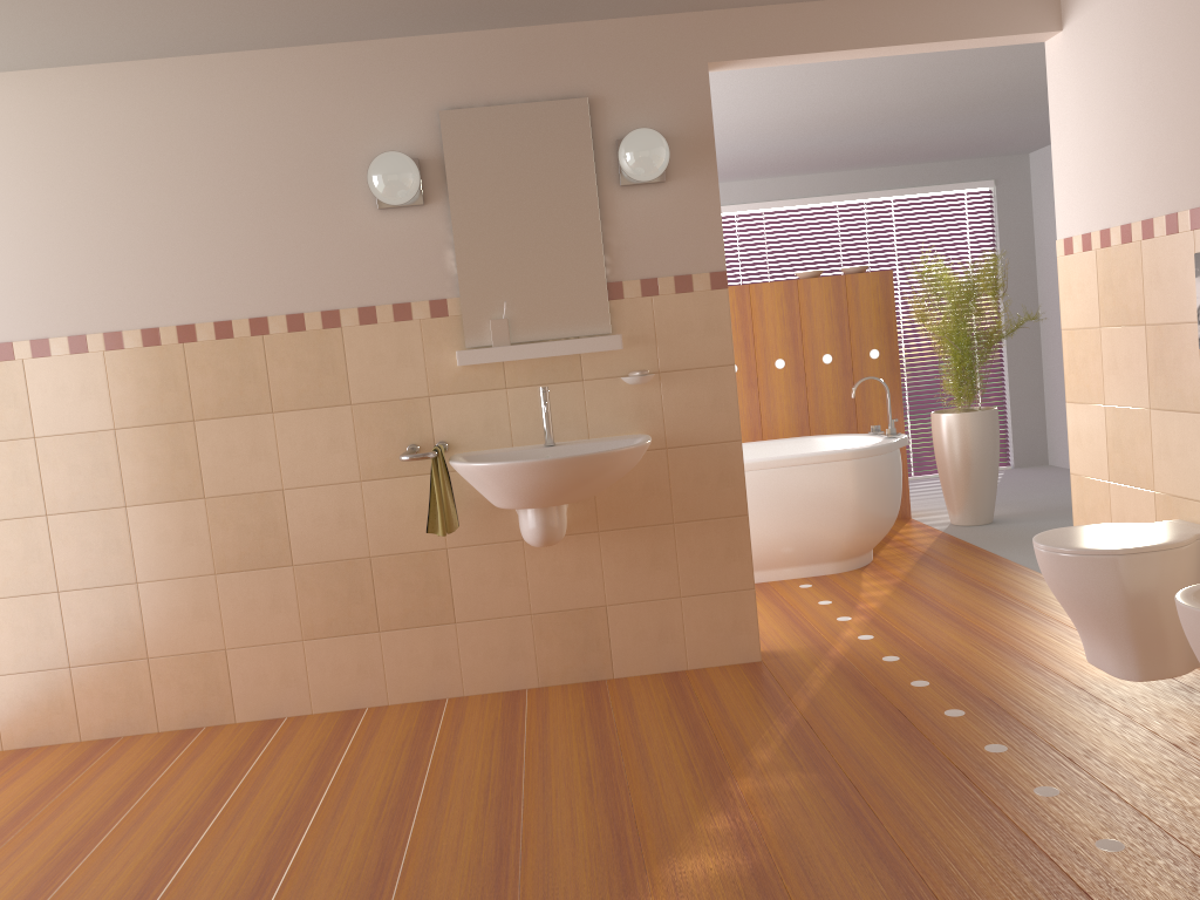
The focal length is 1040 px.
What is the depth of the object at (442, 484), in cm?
344.5
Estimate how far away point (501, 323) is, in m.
3.473
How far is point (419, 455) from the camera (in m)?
3.414
